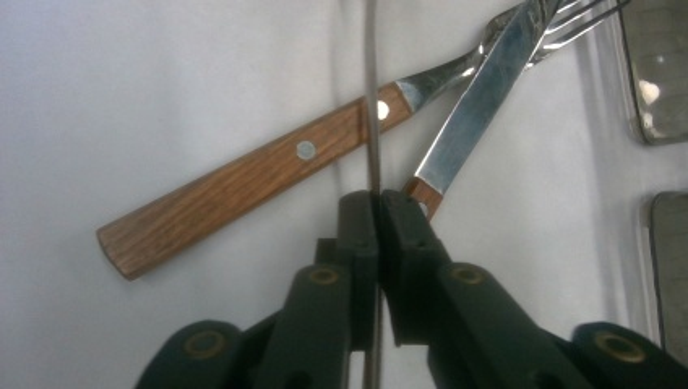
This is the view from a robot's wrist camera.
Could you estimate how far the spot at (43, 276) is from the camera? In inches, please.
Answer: approximately 3.8 in
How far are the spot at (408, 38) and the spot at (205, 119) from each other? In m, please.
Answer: approximately 0.077 m
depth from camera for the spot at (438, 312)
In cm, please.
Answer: approximately 6.7 cm
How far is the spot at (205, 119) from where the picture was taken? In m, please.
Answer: approximately 0.109 m
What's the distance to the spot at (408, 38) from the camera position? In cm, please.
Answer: approximately 12.9 cm
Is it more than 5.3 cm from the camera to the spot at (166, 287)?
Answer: yes
